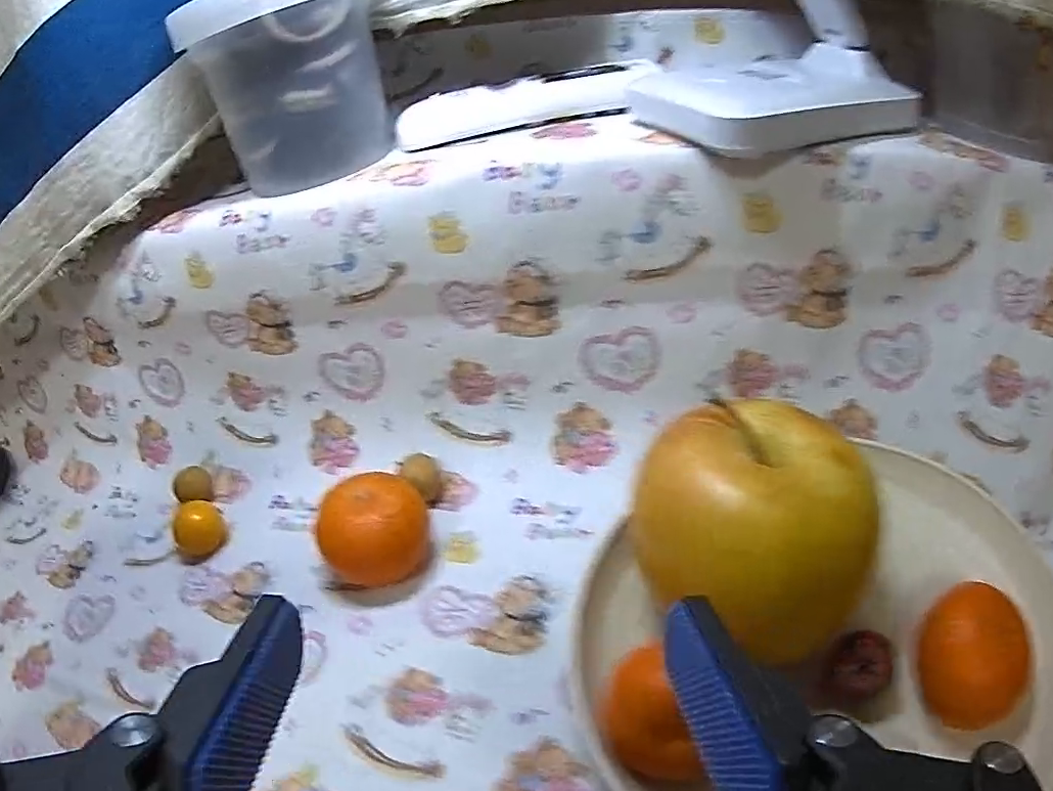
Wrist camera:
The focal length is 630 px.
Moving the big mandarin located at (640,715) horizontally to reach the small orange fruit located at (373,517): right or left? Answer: Left.
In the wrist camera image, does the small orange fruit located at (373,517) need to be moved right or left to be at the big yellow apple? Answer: Right.
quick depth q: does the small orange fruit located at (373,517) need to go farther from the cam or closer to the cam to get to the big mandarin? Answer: Closer.
